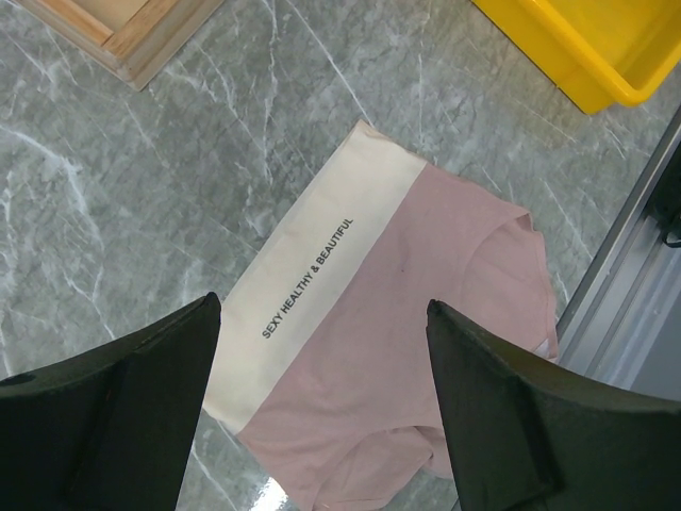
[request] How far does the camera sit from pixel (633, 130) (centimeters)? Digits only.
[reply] 44.8
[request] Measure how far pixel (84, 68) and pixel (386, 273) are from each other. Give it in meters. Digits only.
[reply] 0.320
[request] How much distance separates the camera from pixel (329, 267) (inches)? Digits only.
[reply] 14.7
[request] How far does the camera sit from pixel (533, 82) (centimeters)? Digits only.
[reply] 43.3
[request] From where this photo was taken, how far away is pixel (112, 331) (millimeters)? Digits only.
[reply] 338
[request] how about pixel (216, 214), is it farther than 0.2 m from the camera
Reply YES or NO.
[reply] YES
